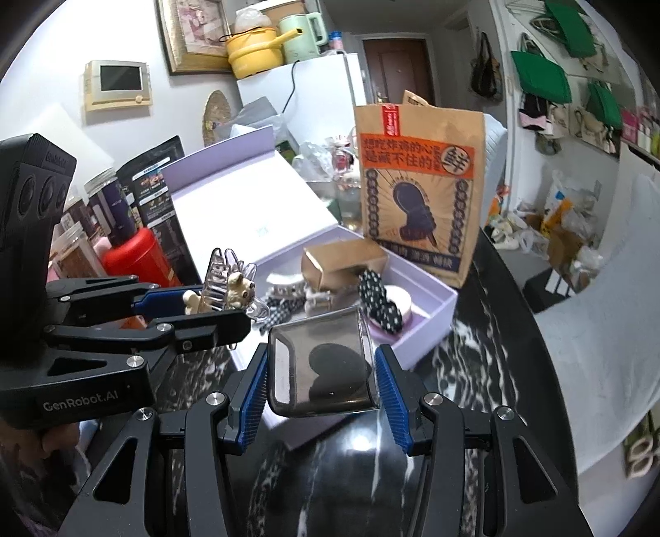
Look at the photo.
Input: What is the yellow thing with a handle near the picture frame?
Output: It looks like a yellow cooking pot.
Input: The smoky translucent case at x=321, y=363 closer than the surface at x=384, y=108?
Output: yes
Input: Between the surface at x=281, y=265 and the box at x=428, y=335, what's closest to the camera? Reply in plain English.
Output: That would be the box at x=428, y=335.
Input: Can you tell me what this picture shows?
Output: A gripper holds a small see-through case over a dark marbled table in a cluttered home, with an open lilac box of small items behind it.
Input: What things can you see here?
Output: I can see a gripper, a clear-topped case, an open lilac box, a brown paper bag, jars, a yellow pot, a light green pitcher, a framed picture and some green bags.
